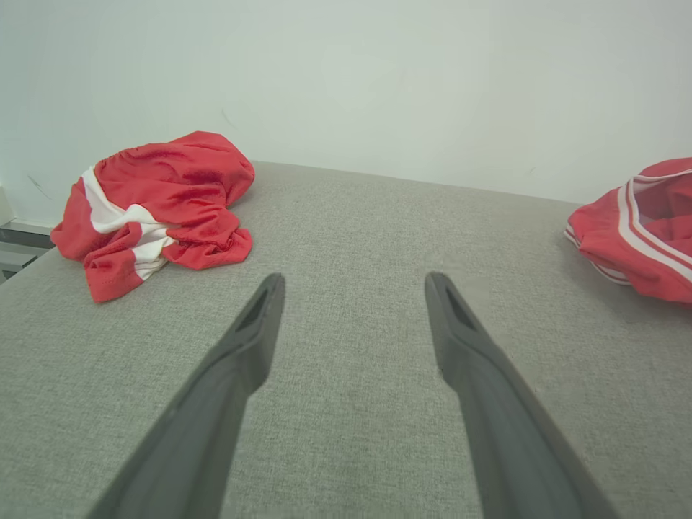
Verify: the spot at pixel column 308, row 354 has smaller depth from the camera than the spot at pixel column 478, row 102. (yes/no) yes
Depth of the spot at pixel column 455, row 141 from the viewer? 653 mm
Which is farther out, the spot at pixel column 230, row 79 or the spot at pixel column 446, row 432? the spot at pixel column 230, row 79
Estimate depth: the spot at pixel column 23, row 249. 808 mm
